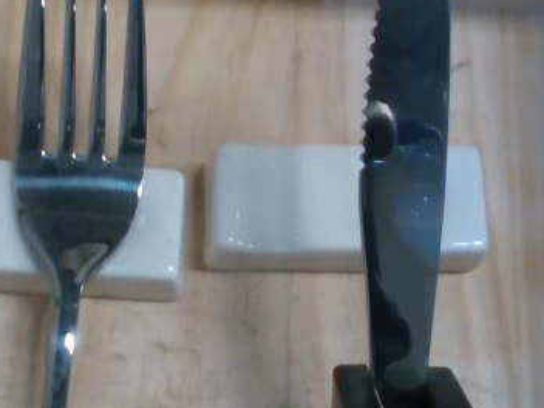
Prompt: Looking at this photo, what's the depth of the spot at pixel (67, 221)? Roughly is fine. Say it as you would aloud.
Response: Twenty-three centimetres.

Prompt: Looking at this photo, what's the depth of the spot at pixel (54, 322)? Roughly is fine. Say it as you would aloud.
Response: Twenty-three centimetres.

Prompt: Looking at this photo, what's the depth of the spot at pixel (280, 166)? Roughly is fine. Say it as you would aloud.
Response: Twenty-five centimetres.

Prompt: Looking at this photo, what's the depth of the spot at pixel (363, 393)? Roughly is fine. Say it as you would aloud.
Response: Seventeen centimetres.

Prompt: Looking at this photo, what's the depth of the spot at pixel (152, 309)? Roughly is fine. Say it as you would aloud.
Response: Twenty-five centimetres.

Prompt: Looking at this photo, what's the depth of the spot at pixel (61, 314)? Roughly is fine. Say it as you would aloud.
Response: Twenty-three centimetres.

